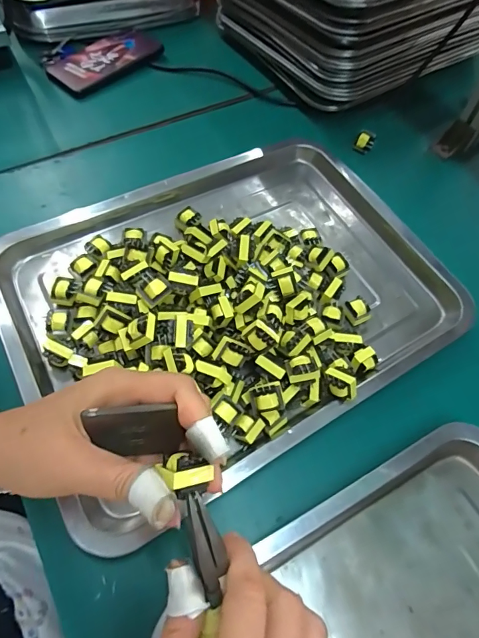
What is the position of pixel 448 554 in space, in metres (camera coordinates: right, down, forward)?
(0.152, 0.171, 0.307)

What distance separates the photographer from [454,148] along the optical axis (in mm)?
514

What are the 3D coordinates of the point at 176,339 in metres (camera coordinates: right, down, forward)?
(-0.047, 0.015, 0.311)

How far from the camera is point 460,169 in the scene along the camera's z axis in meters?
0.515

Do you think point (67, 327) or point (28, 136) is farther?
point (28, 136)

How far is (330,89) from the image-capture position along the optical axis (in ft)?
1.587

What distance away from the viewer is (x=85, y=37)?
1.923ft

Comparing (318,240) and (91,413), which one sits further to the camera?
(318,240)

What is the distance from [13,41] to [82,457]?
0.626 m

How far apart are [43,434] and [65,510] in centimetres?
10.4

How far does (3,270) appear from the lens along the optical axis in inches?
14.74

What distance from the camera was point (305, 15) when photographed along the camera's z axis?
453 mm

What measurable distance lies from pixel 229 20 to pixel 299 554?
676mm

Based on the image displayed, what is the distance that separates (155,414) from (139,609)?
154mm

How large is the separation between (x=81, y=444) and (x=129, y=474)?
0.096 feet

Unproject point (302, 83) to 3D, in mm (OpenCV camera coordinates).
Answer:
(82, -306, 513)

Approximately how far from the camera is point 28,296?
37.4cm

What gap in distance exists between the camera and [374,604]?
0.945 ft

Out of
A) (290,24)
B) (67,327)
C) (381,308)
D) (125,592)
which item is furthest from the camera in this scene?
(290,24)

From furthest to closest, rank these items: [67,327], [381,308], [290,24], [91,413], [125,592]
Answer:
[290,24] > [381,308] > [67,327] > [125,592] > [91,413]

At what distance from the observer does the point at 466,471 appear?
1.088ft

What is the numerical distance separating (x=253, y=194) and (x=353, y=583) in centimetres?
36.9

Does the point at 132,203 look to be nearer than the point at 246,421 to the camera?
No
